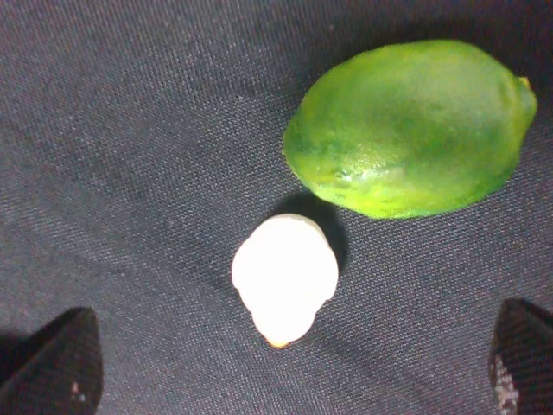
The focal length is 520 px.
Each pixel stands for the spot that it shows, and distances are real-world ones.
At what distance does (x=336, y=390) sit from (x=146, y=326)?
98 mm

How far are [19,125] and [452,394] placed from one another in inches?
9.30

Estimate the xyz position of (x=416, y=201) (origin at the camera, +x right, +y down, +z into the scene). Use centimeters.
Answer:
(4.9, -0.1, 18.3)

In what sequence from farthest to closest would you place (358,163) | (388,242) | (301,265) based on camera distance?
(388,242)
(301,265)
(358,163)

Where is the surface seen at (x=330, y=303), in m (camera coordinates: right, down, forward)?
(0.026, 0.047, 0.248)

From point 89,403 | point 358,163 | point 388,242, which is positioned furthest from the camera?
point 388,242

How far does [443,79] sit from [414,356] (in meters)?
0.14

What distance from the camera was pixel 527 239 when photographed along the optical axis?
23.8 cm

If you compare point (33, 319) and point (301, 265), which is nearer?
point (301, 265)

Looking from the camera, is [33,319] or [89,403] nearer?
[89,403]

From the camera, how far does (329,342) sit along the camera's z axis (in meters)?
0.25

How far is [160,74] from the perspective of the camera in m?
0.22

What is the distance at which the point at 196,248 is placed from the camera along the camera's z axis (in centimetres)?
24.0

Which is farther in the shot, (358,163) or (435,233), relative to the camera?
(435,233)

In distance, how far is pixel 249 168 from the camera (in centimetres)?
23.0

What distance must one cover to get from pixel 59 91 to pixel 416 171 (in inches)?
5.91

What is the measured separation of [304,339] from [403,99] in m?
0.13

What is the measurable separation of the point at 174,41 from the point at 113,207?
0.08 metres

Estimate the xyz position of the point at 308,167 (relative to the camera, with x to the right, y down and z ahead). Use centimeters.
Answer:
(1.1, -1.3, 18.7)

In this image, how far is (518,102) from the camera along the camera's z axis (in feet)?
0.59

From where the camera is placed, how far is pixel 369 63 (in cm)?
18.3

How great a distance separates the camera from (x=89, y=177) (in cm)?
23.3

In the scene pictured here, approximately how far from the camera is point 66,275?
24.7cm
